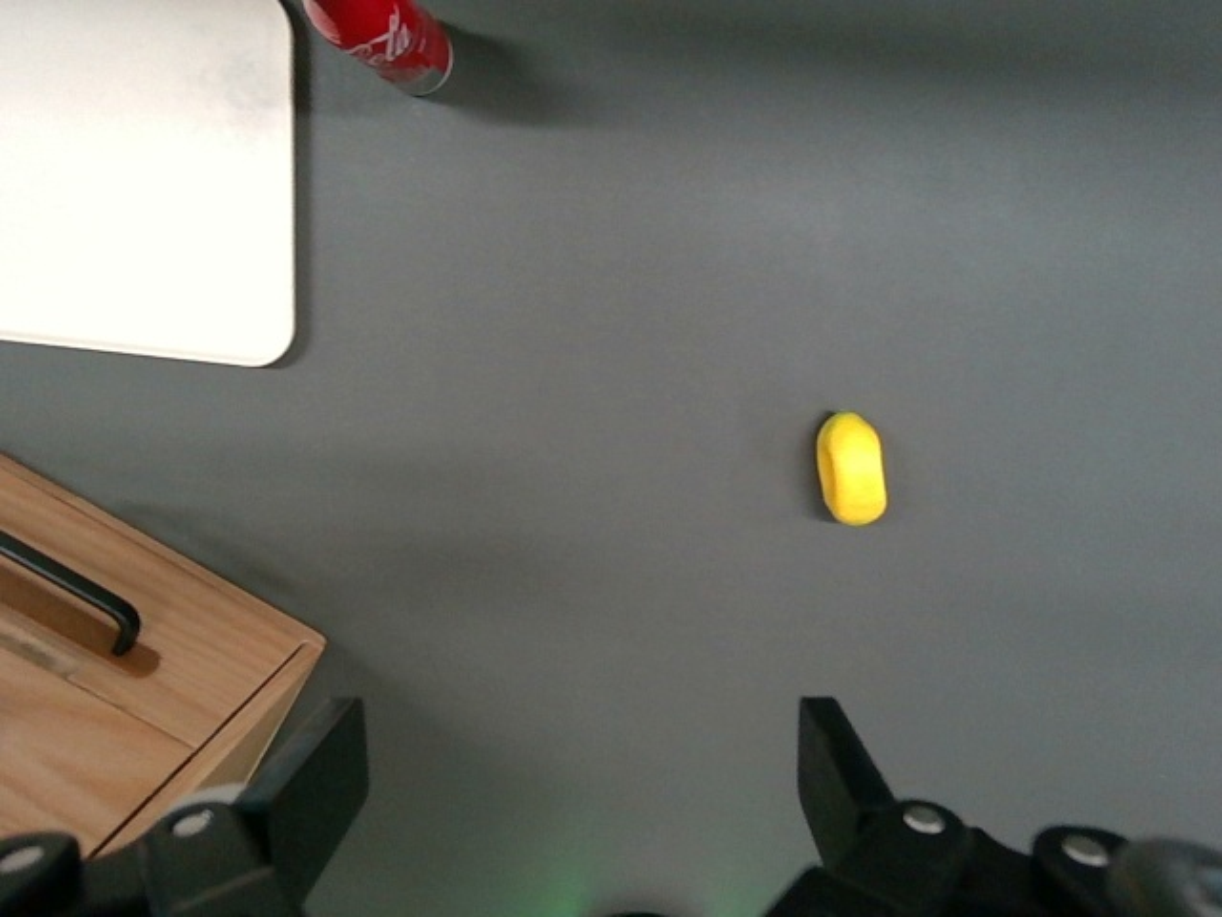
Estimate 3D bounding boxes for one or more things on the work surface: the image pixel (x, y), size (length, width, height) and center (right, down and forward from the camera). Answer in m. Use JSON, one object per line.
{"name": "yellow object", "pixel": [848, 451], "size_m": [0.080, 0.044, 0.051], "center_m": [0.175, 0.006, 0.543]}

